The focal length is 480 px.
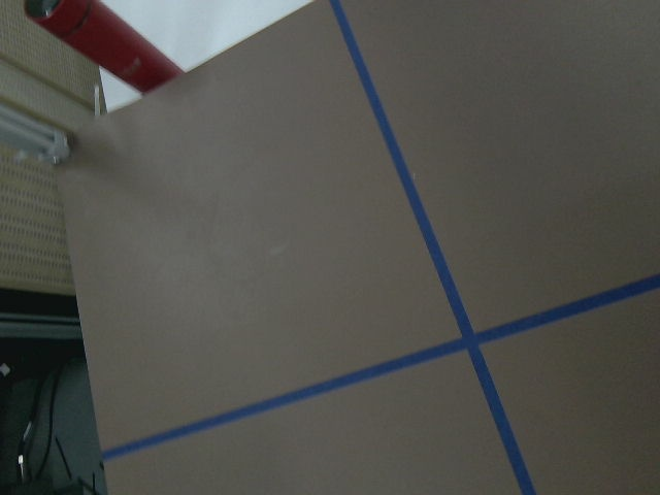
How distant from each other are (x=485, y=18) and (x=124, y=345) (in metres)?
0.491

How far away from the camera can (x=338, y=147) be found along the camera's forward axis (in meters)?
0.471

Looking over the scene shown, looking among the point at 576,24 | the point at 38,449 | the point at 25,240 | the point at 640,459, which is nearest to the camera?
the point at 640,459

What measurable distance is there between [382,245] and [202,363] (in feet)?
0.705

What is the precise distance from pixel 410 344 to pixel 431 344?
0.018 meters

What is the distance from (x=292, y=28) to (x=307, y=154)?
0.148 meters

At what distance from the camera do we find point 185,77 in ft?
1.813

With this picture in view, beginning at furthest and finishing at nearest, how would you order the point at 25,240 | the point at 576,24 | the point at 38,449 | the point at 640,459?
1. the point at 38,449
2. the point at 25,240
3. the point at 576,24
4. the point at 640,459

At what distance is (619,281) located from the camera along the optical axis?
0.369 metres

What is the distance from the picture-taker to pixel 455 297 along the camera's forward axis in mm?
409

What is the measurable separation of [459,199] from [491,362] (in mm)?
141

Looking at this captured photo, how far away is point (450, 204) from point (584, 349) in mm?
157

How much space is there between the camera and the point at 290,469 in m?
0.432

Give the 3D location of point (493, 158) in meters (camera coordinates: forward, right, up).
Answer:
(0.419, 0.143, 0.080)

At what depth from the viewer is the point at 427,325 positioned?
41.2 cm

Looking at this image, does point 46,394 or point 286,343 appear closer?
point 286,343

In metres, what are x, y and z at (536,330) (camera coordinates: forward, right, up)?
(0.383, 0.166, -0.065)

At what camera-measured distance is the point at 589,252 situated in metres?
0.380

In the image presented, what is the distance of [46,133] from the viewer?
1.842ft

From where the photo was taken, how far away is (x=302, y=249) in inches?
18.30

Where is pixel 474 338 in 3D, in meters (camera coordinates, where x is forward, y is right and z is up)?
(0.398, 0.120, -0.074)

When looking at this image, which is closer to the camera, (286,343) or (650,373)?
(650,373)

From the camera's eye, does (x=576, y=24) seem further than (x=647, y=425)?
Yes
